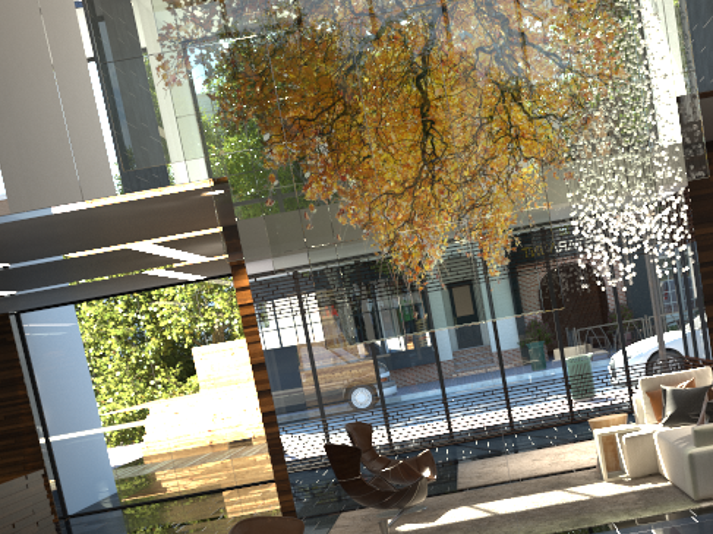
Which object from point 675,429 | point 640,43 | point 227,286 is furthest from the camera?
point 227,286

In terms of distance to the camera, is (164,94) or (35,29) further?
(35,29)

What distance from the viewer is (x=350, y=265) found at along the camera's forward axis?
7238 mm

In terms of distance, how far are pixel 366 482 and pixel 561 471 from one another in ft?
4.14

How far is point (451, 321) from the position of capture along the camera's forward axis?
7.18 m

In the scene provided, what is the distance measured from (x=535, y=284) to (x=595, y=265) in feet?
3.35

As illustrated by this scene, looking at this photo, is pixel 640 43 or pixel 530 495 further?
pixel 530 495

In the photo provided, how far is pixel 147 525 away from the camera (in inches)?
580

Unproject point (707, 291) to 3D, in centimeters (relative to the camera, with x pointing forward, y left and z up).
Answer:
(1085, -301, -19)

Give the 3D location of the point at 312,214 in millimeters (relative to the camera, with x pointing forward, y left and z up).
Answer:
(7264, 233, 271)

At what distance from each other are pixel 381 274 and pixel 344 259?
216 mm

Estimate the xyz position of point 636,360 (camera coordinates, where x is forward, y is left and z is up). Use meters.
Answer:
(7.99, -1.77, -0.57)

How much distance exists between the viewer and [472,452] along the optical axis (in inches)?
317

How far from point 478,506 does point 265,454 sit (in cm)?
956

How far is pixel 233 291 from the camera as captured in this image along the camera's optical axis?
686 inches

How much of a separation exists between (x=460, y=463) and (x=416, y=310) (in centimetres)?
135

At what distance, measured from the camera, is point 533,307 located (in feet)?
23.4

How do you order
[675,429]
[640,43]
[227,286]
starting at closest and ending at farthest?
[640,43]
[675,429]
[227,286]

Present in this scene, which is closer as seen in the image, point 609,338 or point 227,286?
point 609,338

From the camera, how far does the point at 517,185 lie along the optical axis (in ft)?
23.5

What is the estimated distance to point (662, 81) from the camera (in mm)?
7137

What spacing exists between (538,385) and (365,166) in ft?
6.05

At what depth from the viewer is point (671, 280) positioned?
7992 mm
